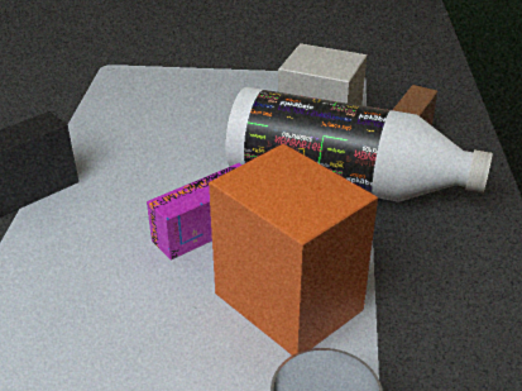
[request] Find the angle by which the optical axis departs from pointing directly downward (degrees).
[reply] 53
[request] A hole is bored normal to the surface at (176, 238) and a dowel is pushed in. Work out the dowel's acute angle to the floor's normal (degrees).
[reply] 90
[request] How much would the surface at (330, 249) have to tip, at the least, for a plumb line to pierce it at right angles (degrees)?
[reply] 90
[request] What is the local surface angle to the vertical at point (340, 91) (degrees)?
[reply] 1
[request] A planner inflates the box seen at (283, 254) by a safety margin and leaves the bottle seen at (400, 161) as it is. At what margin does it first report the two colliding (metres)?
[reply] 0.065
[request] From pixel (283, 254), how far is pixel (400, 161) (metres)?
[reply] 0.161
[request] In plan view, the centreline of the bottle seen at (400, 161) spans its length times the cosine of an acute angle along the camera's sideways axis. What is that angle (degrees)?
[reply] 19
